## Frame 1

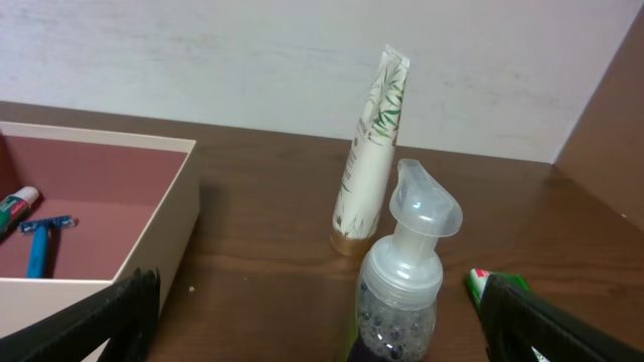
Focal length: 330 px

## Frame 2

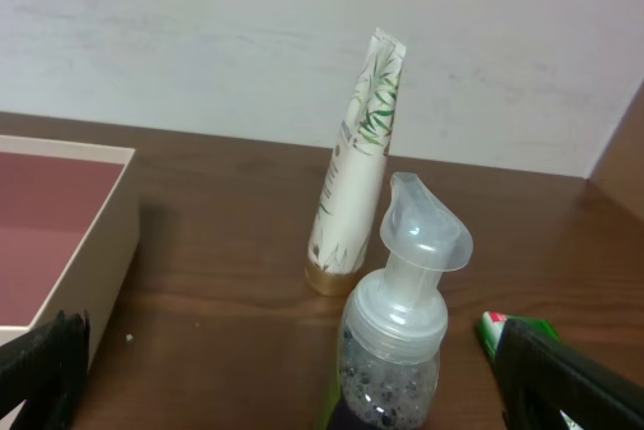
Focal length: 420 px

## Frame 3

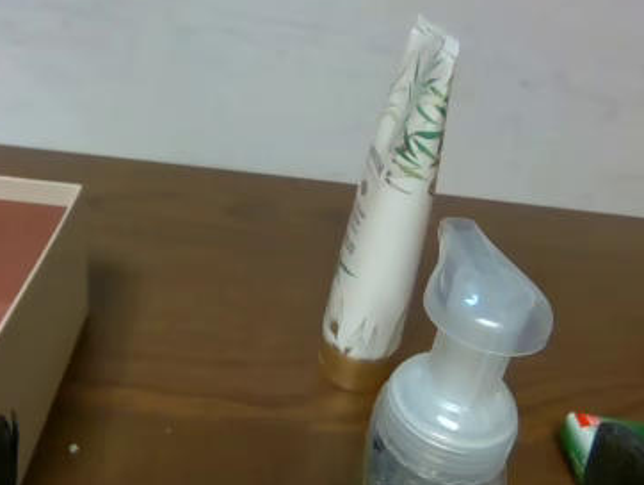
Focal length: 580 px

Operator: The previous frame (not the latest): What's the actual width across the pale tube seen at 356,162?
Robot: 4.2 cm.
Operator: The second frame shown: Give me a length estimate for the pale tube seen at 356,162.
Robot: 20.8 cm.
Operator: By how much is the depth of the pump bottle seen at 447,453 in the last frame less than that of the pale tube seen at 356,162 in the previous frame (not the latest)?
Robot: 12.4 cm.
